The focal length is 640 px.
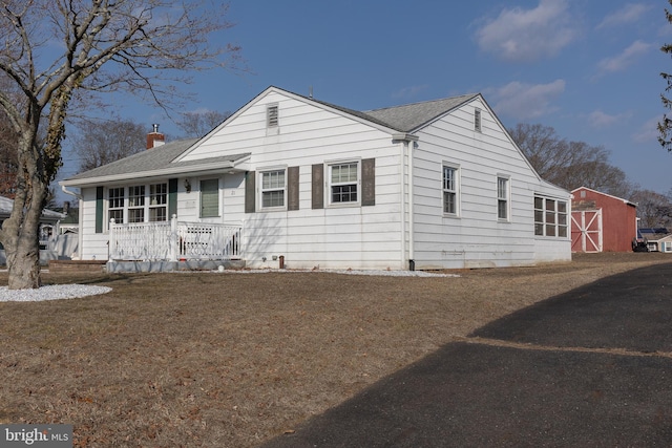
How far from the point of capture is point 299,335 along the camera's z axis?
6973 millimetres

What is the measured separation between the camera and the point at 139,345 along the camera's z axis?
6.32m

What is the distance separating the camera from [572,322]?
25.8 ft

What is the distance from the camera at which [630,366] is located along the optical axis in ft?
18.9

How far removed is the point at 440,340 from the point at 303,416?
2.59 m

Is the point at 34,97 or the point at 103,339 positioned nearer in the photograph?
the point at 103,339

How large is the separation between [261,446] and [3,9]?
313 inches

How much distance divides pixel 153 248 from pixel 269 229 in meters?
3.02

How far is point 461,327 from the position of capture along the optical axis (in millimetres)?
7801

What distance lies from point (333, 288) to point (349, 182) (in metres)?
5.93

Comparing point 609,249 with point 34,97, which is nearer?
point 34,97

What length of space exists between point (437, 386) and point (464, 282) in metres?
6.16

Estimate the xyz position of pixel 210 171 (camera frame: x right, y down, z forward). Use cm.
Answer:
(-344, -144, 1750)

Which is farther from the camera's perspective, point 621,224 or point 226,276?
point 621,224

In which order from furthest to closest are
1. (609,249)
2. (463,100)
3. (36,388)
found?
(609,249) > (463,100) > (36,388)

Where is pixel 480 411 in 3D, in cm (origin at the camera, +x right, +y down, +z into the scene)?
(110, 143, 487)

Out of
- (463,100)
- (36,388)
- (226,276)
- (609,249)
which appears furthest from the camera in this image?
(609,249)

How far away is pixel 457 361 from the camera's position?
248 inches

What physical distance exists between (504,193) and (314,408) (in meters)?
15.4

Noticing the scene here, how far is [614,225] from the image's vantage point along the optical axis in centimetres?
3588

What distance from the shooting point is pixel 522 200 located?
20.2 meters

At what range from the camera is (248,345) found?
651 cm

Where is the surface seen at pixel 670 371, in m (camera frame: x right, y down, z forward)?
(2.91, 1.29, 5.56)
